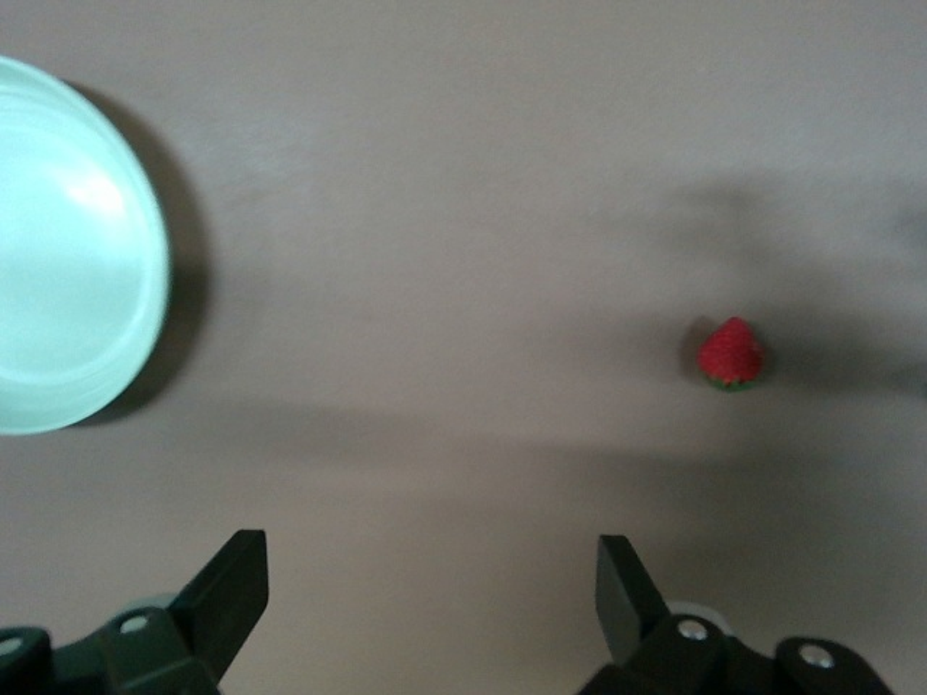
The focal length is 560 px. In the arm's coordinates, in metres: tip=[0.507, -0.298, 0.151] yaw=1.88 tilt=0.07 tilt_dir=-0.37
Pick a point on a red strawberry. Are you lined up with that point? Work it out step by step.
Red strawberry: at (732, 351)
Where the gripper would land: (461, 424)
Error right in the picture ≈ 0.141 m
Error up in the picture ≈ 0.042 m
Picture right, in the arm's axes = (cos(yaw), sin(yaw)) = (cos(1.88), sin(1.88)) = (-0.304, 0.953)
Picture up, in the arm's axes = (-sin(yaw), cos(yaw)) = (-0.953, -0.304)
Move = error right × picture right + error up × picture up = 0.141 × (-0.304, 0.953) + 0.042 × (-0.953, -0.304) = (-0.083, 0.122) m
New position = tip + move = (0.507, -0.298) + (-0.083, 0.122) = (0.424, -0.176) m
Length of the move = √((-0.083)² + 0.122²) = 0.148 m
Lined up (within 0.02 m)? 0.148 ≥ 0.02, so no
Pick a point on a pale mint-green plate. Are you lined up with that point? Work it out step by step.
Pale mint-green plate: at (84, 259)
Where the gripper would land: (461, 424)
Error right in the picture ≈ -0.209 m
Error up in the picture ≈ 0.097 m
Picture right, in the arm's axes = (cos(yaw), sin(yaw)) = (cos(1.88), sin(1.88)) = (-0.304, 0.953)
Picture up, in the arm's axes = (-sin(yaw), cos(yaw)) = (-0.953, -0.304)
Move = error right × picture right + error up × picture up = -0.209 × (-0.304, 0.953) + 0.097 × (-0.953, -0.304) = (-0.029, -0.229) m
New position = tip + move = (0.507, -0.298) + (-0.029, -0.229) = (0.478, -0.527) m
Length of the move = √((-0.029)² + (-0.229)²) = 0.231 m
Lined up (within 0.02 m)? 0.231 ≥ 0.02, so no
